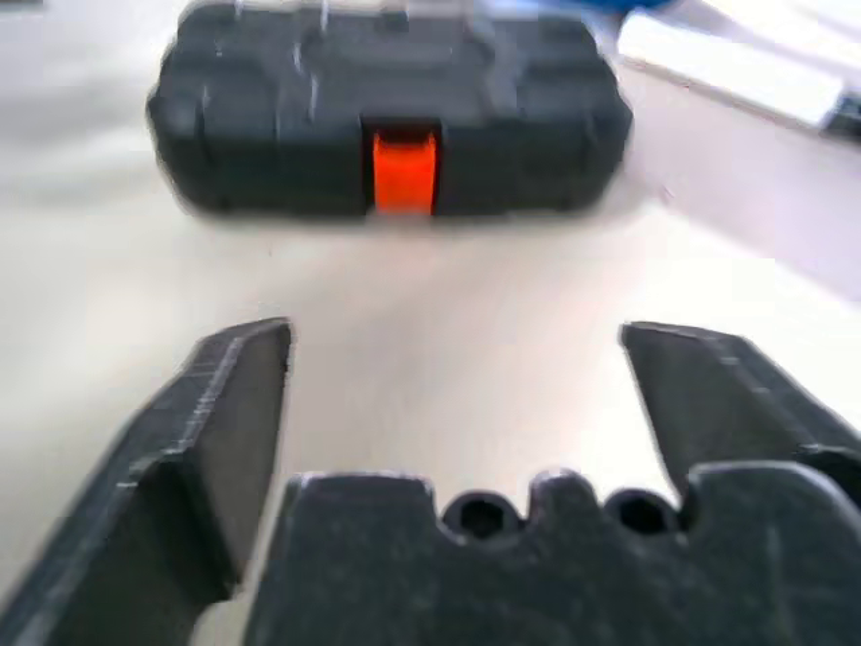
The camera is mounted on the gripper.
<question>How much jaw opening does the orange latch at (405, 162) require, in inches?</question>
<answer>1.1 in</answer>
